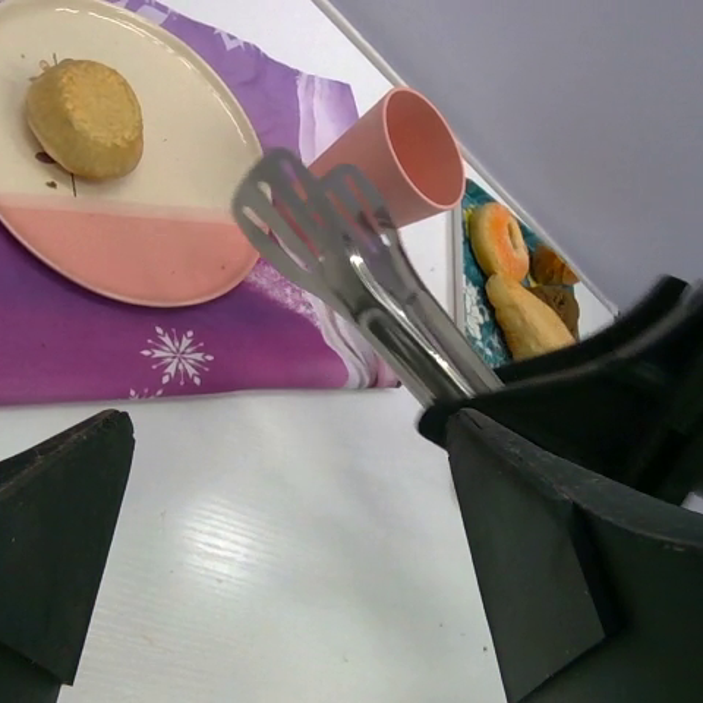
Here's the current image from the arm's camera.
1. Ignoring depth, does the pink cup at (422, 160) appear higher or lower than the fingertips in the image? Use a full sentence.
The pink cup at (422, 160) is higher in the image.
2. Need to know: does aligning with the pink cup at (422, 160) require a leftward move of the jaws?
No
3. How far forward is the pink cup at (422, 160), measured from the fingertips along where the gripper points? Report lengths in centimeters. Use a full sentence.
The forward offset of the pink cup at (422, 160) from the gripper's fingertips along the gripper's axis is 29.1 cm.
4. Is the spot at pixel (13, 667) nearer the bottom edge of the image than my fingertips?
Yes.
